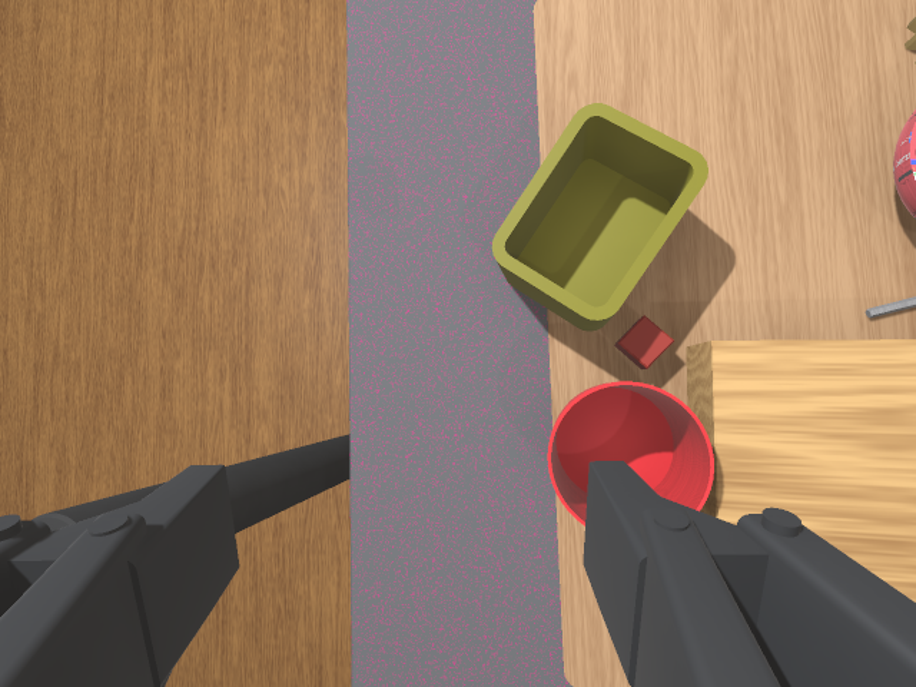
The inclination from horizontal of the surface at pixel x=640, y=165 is 90°.
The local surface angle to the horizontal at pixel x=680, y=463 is 87°.
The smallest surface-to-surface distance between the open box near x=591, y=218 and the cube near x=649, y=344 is 15mm.
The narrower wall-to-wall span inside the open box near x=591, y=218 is 75mm.
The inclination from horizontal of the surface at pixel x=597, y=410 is 0°.
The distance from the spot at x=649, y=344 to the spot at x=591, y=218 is 104mm.
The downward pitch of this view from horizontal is 78°.
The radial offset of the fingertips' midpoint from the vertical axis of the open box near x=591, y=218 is 142mm.
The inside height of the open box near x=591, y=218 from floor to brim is 62mm.
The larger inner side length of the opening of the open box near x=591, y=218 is 104mm.
